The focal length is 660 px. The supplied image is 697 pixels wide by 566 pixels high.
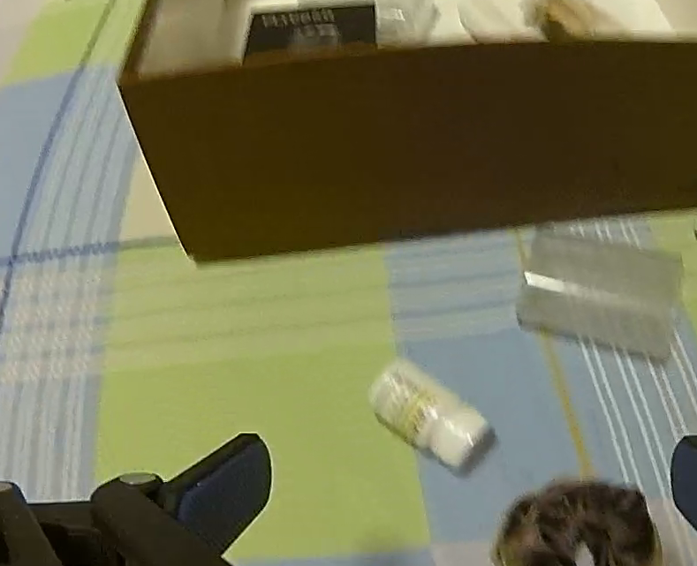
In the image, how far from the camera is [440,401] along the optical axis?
258mm

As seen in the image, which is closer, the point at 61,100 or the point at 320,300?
the point at 320,300

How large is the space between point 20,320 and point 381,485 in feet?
0.703

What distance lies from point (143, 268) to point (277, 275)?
0.248ft

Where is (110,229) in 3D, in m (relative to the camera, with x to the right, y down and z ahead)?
(-0.138, -0.030, 0.361)

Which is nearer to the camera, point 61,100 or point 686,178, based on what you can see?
point 686,178

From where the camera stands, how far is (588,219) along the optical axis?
33.3 cm

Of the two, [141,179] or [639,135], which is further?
[141,179]

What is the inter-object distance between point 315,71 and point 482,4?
0.250 m

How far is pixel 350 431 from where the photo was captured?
0.283m

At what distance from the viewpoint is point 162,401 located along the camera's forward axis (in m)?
0.299

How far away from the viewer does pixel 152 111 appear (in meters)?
0.253

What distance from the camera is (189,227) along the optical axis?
31.7 cm

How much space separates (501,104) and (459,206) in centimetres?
6.7

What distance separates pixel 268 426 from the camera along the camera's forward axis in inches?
11.31

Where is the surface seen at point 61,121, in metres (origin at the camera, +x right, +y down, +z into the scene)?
(-0.203, -0.109, 0.418)

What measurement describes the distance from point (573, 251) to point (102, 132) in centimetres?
30.4

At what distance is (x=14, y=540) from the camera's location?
78 mm

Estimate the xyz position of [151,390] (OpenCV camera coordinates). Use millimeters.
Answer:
(-95, 50, 303)

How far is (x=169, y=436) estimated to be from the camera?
11.37 inches

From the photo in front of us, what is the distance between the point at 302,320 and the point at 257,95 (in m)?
0.114
